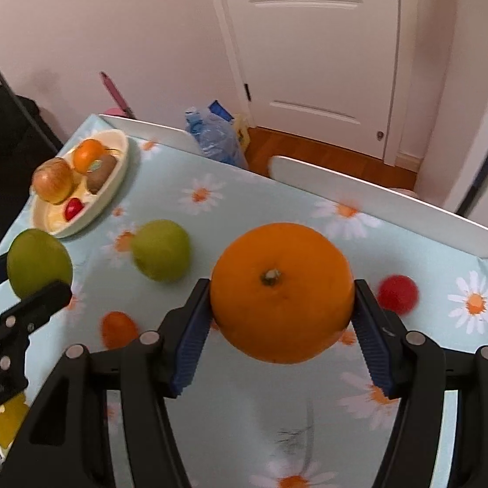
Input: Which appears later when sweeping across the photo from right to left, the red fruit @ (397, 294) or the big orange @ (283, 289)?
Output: the big orange
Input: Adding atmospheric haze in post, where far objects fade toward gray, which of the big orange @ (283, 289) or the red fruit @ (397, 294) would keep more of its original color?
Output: the big orange
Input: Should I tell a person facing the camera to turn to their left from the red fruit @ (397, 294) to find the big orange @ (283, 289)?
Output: no
